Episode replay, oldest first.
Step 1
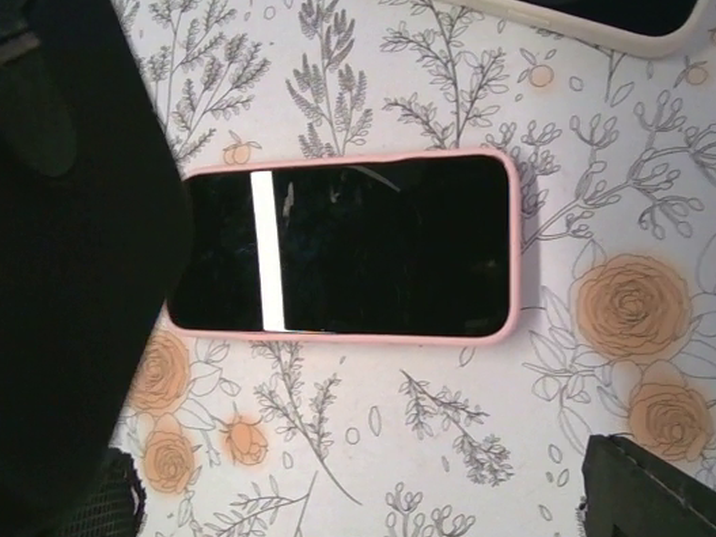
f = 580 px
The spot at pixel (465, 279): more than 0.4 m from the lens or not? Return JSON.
{"value": false}
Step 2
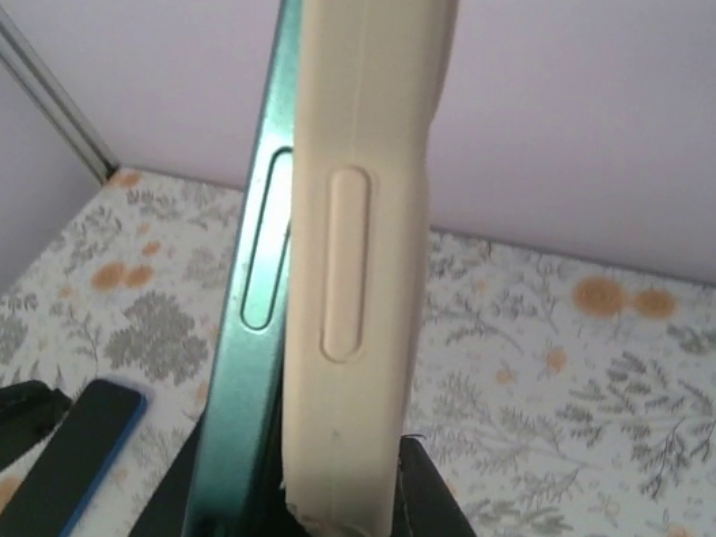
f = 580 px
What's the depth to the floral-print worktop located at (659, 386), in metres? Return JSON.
{"value_m": 0.411}
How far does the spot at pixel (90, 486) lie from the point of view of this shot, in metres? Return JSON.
{"value_m": 0.471}
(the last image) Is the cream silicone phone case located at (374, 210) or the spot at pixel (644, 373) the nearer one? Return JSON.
{"value": "cream silicone phone case located at (374, 210)"}
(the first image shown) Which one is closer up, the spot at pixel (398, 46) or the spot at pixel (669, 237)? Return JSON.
{"value": "spot at pixel (669, 237)"}
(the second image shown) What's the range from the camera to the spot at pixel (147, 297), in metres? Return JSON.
{"value_m": 0.599}
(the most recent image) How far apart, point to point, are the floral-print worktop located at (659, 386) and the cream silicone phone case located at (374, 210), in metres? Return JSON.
{"value_m": 0.428}
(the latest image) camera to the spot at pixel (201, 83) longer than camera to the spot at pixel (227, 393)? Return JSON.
{"value": true}
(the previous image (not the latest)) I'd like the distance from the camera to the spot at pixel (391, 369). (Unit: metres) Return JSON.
{"value_m": 0.234}
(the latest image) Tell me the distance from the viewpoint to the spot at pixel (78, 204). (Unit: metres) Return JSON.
{"value_m": 0.785}
